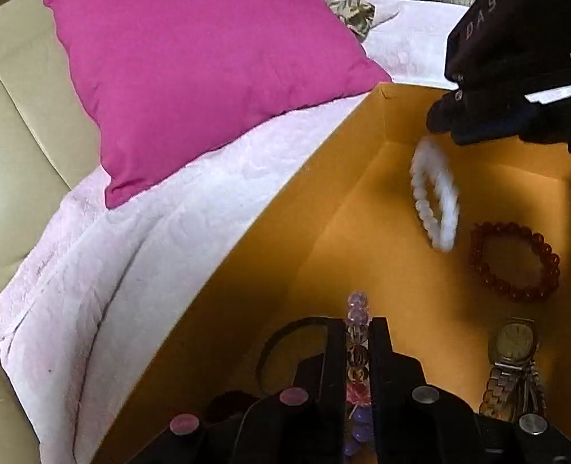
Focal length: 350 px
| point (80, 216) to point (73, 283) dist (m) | 0.09 |
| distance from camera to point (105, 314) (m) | 0.25 |
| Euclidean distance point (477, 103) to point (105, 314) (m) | 0.28 |
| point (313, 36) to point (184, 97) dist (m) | 0.18 |
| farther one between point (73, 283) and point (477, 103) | point (73, 283) |
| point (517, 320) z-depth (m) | 0.15 |
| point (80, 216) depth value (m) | 0.34 |
